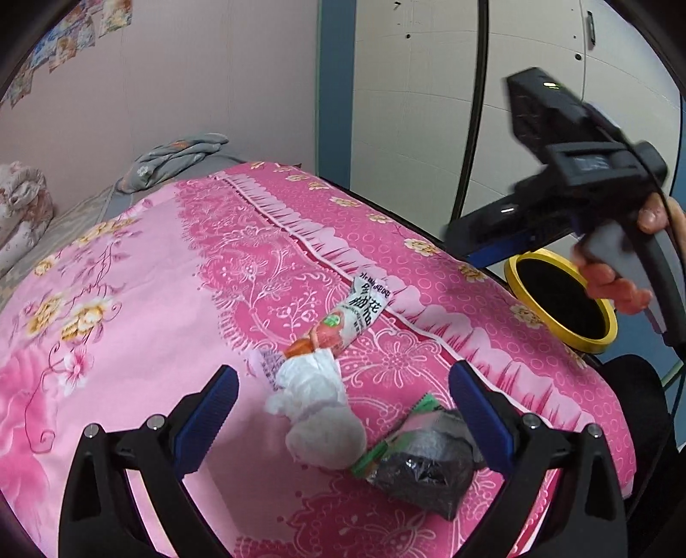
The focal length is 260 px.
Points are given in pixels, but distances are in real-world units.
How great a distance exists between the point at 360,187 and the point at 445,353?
4.667ft

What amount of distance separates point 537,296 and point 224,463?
0.520 meters

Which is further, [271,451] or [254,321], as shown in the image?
[254,321]

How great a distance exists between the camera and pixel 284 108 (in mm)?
1343

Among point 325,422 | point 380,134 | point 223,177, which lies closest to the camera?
point 325,422

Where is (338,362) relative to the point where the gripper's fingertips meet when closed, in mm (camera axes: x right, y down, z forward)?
(-3, 19, 66)

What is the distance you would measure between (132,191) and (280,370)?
1063mm

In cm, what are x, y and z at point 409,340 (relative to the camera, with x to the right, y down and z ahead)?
(5.5, 4.0, 21.1)

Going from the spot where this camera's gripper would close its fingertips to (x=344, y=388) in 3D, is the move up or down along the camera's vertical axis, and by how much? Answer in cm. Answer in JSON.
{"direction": "down", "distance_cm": 2.7}

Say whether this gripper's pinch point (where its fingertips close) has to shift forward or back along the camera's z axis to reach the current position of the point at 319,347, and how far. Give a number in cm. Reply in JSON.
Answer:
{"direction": "forward", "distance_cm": 5.2}

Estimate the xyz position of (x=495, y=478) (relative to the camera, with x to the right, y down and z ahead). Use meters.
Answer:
(0.096, 0.117, 0.114)

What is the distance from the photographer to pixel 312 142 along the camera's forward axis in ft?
5.248

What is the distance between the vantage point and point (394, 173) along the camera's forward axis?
119.7 centimetres

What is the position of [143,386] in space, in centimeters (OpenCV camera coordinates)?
(-17.4, 8.2, 16.9)

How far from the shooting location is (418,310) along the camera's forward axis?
0.247m

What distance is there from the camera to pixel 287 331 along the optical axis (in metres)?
0.225

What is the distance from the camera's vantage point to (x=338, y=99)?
126.0 cm

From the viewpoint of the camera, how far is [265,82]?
116.3cm

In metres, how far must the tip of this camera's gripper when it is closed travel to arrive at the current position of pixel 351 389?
0.056

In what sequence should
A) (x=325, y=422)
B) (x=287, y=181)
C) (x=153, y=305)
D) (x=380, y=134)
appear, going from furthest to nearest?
(x=380, y=134) → (x=287, y=181) → (x=153, y=305) → (x=325, y=422)

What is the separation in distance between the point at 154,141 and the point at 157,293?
1421mm

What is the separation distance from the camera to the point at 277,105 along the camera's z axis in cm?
130.7

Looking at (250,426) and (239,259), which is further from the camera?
(239,259)

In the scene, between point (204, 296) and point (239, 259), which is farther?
point (239, 259)

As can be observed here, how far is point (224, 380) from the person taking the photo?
0.321ft

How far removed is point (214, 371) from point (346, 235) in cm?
23.5

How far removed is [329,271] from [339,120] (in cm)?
146.1
